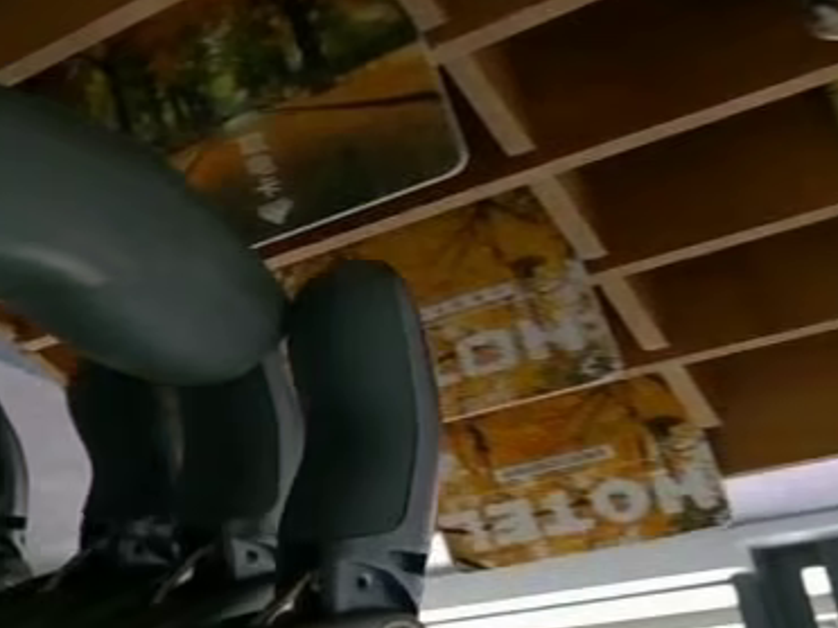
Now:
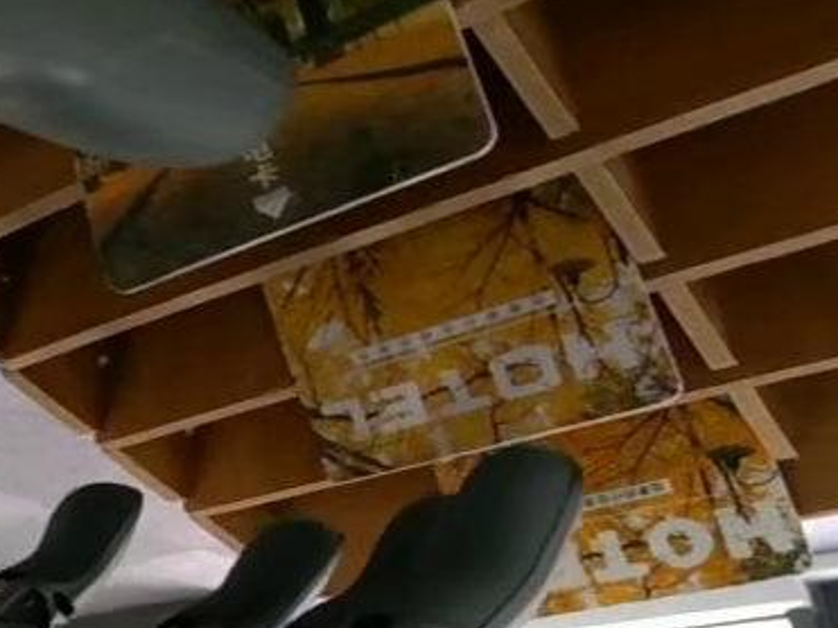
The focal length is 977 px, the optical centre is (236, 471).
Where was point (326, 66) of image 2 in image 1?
[321, 94]
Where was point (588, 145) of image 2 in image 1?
[541, 162]
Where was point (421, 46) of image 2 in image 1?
[401, 81]
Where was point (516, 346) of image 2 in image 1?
[479, 331]
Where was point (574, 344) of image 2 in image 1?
[529, 329]
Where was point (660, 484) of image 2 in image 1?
[603, 449]
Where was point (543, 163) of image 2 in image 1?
[503, 177]
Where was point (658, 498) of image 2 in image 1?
[601, 461]
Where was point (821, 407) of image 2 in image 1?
[741, 383]
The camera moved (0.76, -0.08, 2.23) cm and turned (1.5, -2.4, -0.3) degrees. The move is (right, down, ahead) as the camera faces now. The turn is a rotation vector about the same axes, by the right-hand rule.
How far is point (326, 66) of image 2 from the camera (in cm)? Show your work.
In image 1: (321, 94)
Lens distortion: small
Corrected for the turn = (321, 94) rotated by (-1.5, 2.4, 0.3) degrees = (363, 122)
Shift in y = 122 - 66 = 56 px
Pixels from centre = 122 - 471 = -349 px
Depth = (focal length * move down - pixels from centre * move ahead) / shift = (977 * (-0.08) - (-349) * 2.23) / 56 = (-78.16 - (-778.27)) / 56 = 700.11 / 56 = 12.5 cm
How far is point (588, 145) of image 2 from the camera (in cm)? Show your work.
In image 1: (541, 162)
Lens distortion: small
Corrected for the turn = (541, 162) rotated by (-1.5, 2.4, 0.3) degrees = (585, 187)
Shift in y = 187 - 145 = 42 px
Pixels from centre = 187 - 471 = -284 px
Depth = (focal length * move down - pixels from centre * move ahead) / shift = (977 * (-0.08) - (-284) * 2.23) / 42 = (-78.16 - (-633.32)) / 42 = 555.16 / 42 = 13.2 cm
